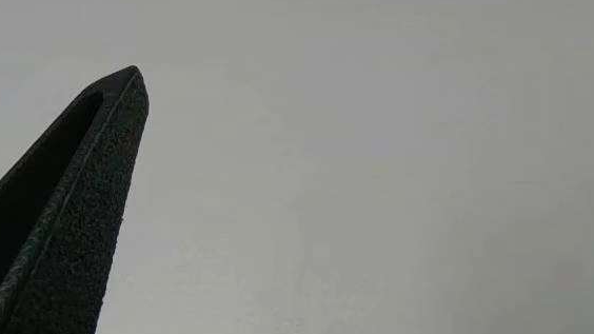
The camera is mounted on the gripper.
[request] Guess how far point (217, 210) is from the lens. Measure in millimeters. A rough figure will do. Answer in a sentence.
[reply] That's 275 mm.
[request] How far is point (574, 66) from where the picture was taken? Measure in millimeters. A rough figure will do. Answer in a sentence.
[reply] Its depth is about 296 mm.
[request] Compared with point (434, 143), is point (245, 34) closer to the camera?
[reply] Nope.
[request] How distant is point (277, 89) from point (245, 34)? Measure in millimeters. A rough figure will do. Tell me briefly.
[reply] Somewhere around 45 mm.
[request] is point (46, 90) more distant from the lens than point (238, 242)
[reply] Yep.
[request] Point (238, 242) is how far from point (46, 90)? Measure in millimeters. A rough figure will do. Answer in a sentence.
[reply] I'd say 138 mm.
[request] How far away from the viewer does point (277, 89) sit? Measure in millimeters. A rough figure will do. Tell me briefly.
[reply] Maybe 315 mm.
